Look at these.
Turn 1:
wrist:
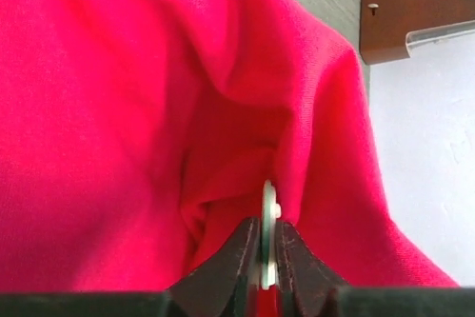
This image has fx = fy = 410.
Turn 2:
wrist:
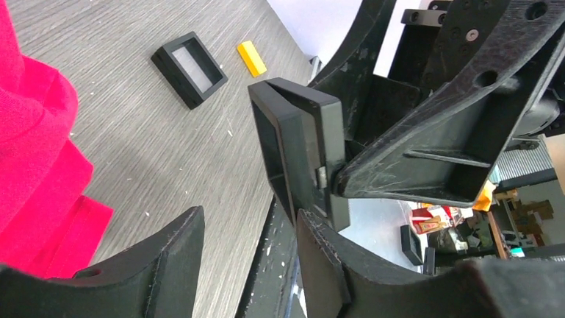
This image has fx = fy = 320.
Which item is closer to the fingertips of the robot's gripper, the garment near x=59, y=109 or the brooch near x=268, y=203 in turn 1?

brooch

